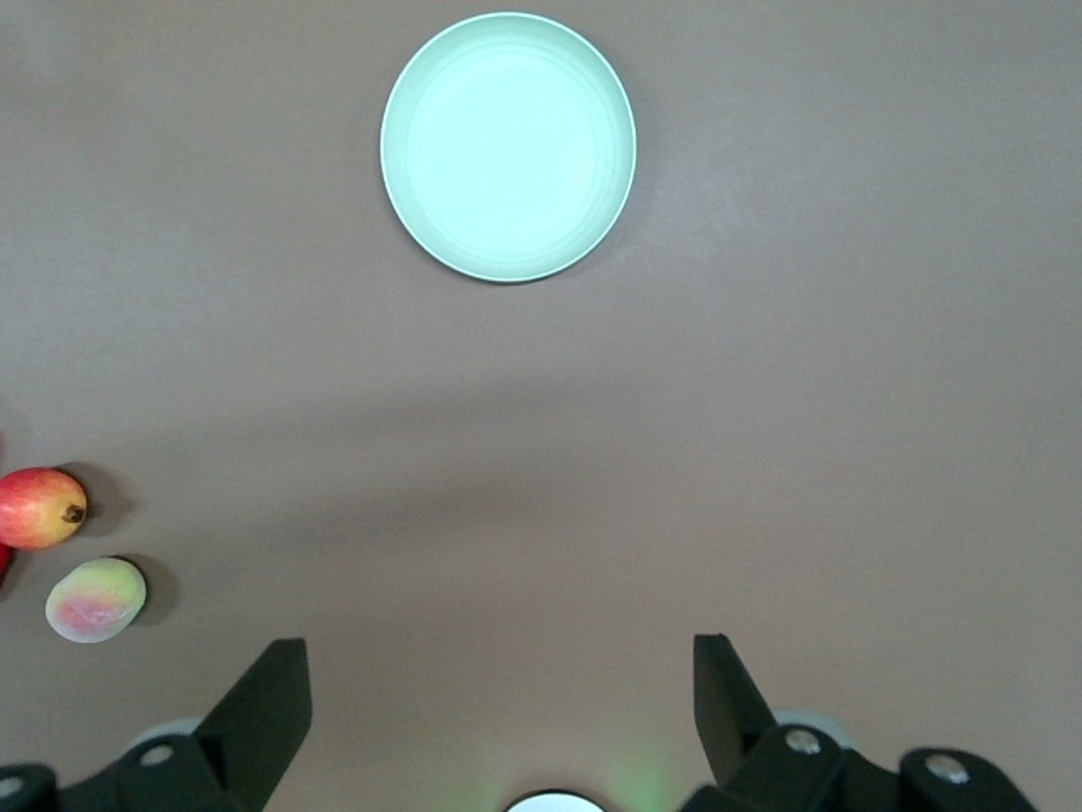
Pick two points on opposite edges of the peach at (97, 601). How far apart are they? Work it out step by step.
Actual span ≈ 7.2 cm
Edge pixels: (70, 574), (124, 628)
Span in the image = sqrt((124 - 70)^2 + (628 - 574)^2) = 76 px
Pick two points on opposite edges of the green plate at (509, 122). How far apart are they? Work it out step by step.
Actual span ≈ 22.3 cm
Edge pixels: (381, 147), (634, 147)
Span in the image = 634 - 381 = 253 px
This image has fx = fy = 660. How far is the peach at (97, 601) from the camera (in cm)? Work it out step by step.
Distance from the camera = focal length * actual span / span in the image = 660 * 7.2 / 76 = 62.5 cm
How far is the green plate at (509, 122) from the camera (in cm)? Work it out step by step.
Distance from the camera = focal length * actual span / span in the image = 660 * 22.3 / 253 = 58.2 cm
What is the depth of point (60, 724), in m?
0.710
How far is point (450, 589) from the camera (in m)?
0.668
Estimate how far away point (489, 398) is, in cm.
63.0
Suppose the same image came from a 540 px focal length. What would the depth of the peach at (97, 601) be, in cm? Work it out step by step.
Distance from the camera = focal length * actual span / span in the image = 540 * 7.2 / 76 = 51.2 cm
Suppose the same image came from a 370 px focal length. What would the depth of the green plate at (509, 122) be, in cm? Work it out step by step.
Distance from the camera = focal length * actual span / span in the image = 370 * 22.3 / 253 = 32.6 cm
